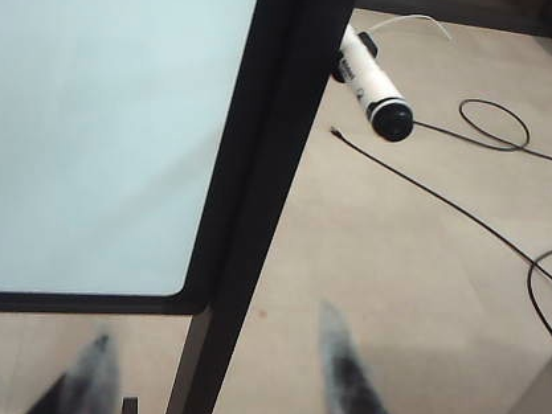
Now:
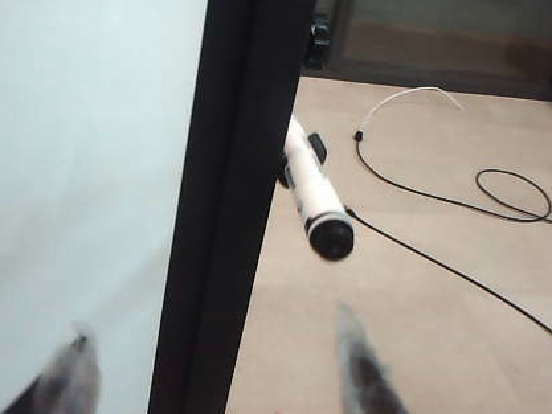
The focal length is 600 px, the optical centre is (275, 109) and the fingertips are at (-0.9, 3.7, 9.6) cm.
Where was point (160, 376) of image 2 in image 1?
[199, 253]
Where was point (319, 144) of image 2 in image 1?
[370, 42]
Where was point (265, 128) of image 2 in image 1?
[329, 21]
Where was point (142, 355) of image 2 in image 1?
[183, 234]
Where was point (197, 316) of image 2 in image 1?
[240, 199]
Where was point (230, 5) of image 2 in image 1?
out of view
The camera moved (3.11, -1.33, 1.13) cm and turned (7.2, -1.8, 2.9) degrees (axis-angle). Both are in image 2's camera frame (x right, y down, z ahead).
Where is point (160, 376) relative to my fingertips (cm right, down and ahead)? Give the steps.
In image 1: (199, 253)
Lens distortion: small
With the camera's turn undone = (199, 253) rotated by (-7.2, 1.8, -2.9) degrees = (225, 338)
Disparity in x = 225 - 160 = 65 px
Pixels from centre = 225 - 275 = -50 px
Depth = (focal length * move right - pixels from centre * move ahead) / disparity = (600 * 3.11 - (-50) * 1.13) / 65 = (1866 - (-56.5)) / 65 = 1922.5 / 65 = 29.6 cm
Right of the camera = (x - centre x) * depth / focal length = (160 - 275) * 29.6 / 600 = -5.7 cm
Down from the camera = (y - centre y) * depth / focal length = (376 - 109) * 29.6 / 600 = 13.2 cm
From the fingertips = (right, down, depth) - fingertips = (-5.7, 13.2, 29.6) - (-0.9, 3.7, 9.6) = (-4.8, 9.5, 20.0) cm
Between the fingers? no
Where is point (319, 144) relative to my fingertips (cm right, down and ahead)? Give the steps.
In image 1: (370, 42)
Lens distortion: small
With the camera's turn undone = (370, 42) rotated by (-7.2, 1.8, -2.9) degrees = (387, 112)
Disparity in x = 387 - 319 = 68 px
Pixels from centre = 387 - 275 = 112 px
Depth = (focal length * move right - pixels from centre * move ahead) / disparity = (600 * 3.11 - 112 * 1.13) / 68 = (1866 - 126.56) / 68 = 1739.44 / 68 = 25.6 cm
Right of the camera = (x - centre x) * depth / focal length = (319 - 275) * 25.6 / 600 = 1.9 cm
Down from the camera = (y - centre y) * depth / focal length = (144 - 109) * 25.6 / 600 = 1.5 cm
From the fingertips = (right, down, depth) - fingertips = (1.9, 1.5, 25.6) - (-0.9, 3.7, 9.6) = (2.8, -2.2, 16.0) cm
Between the fingers? no
